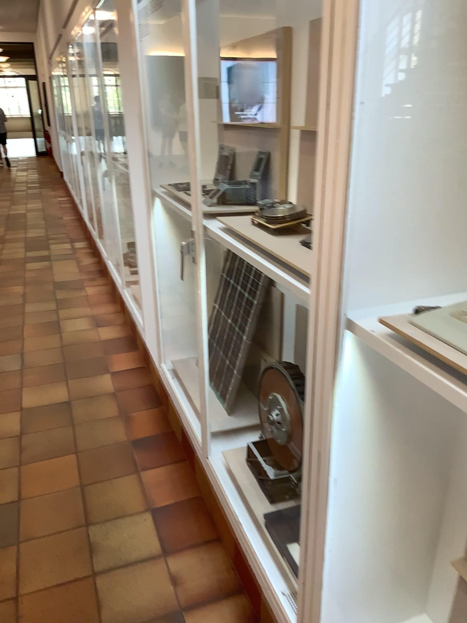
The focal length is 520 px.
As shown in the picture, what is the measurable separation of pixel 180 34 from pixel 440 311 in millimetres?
1983

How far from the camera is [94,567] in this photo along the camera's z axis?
185cm

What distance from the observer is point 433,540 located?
4.47 feet

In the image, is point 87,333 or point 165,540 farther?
point 87,333

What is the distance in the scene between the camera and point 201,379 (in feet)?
8.43

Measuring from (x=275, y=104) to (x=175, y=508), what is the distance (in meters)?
1.62

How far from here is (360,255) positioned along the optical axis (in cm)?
99

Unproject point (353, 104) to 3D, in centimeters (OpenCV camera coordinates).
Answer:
(20, -34, 87)

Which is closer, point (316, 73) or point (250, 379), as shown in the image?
point (316, 73)

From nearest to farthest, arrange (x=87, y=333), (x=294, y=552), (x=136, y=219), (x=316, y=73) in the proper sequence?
(x=316, y=73) → (x=294, y=552) → (x=136, y=219) → (x=87, y=333)

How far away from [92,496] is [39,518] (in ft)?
0.72

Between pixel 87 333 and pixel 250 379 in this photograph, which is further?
pixel 87 333

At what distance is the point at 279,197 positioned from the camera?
191 cm

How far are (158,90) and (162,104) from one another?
0.24ft

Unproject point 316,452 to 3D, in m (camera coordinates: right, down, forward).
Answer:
(0.18, 0.31, 1.10)

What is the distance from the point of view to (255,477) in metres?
1.98

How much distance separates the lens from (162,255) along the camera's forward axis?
2719 millimetres

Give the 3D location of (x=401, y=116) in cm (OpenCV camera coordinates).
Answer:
(30, -33, 93)

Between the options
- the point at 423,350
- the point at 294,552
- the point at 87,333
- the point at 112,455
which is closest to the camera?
the point at 423,350

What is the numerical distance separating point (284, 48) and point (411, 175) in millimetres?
1029

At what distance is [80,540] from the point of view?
6.46 feet

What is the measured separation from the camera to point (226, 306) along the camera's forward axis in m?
2.51

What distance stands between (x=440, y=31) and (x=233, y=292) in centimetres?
161
